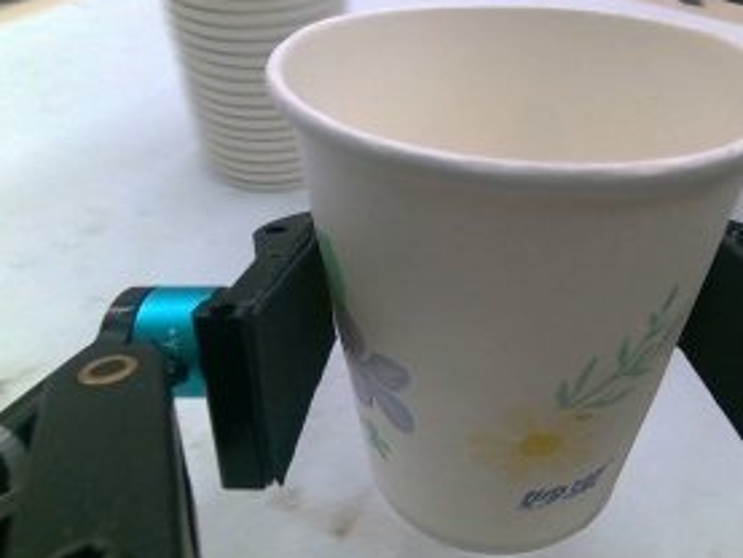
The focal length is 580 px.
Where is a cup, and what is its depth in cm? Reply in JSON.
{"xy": [535, 140], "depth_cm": 10.9}
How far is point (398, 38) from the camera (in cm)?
9.4
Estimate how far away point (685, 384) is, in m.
0.203
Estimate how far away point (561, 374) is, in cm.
7.3
